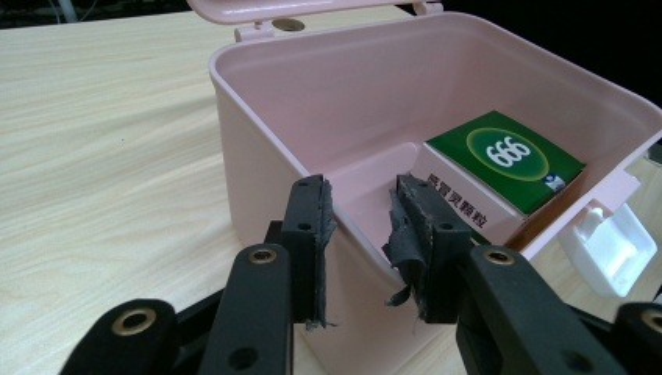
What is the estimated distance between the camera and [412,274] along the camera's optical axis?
78mm

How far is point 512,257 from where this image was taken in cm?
6.8

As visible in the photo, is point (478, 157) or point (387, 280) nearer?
point (387, 280)

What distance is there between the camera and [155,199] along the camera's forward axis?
0.250 meters

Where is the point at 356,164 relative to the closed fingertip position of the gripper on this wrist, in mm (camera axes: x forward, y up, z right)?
(178, 25, 13)

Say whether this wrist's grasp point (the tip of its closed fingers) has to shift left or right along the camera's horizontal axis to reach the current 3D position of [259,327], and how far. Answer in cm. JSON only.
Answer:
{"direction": "left", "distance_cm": 2.1}

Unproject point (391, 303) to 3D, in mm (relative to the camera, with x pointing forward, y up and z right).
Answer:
(81, -28, 15)

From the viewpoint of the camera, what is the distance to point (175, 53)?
1.306ft

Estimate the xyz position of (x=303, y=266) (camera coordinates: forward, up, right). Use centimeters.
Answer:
(7.4, -1.7, -0.6)

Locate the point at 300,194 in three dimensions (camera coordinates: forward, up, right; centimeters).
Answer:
(8.6, -0.2, -0.7)

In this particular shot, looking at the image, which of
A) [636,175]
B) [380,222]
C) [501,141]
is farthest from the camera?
[636,175]

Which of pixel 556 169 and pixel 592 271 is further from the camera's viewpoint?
pixel 556 169

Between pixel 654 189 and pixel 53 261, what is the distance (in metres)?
0.538

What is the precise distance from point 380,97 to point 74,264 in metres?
0.234

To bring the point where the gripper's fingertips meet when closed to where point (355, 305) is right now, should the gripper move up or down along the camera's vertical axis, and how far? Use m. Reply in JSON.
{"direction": "down", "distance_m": 0.028}

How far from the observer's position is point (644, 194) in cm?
34.7

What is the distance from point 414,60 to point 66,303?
27.7 cm

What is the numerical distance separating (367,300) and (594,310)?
0.239 m

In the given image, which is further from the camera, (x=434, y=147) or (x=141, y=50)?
(x=141, y=50)

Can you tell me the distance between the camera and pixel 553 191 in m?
0.197

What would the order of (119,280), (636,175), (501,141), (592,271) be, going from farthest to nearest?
1. (636,175)
2. (501,141)
3. (119,280)
4. (592,271)

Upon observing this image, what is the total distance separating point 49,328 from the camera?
0.595 ft

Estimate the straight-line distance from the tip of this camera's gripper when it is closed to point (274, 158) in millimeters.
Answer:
33

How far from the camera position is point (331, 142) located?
0.260m

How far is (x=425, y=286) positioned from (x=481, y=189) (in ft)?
0.455

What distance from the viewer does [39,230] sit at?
219 millimetres

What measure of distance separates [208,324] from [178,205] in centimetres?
20.3
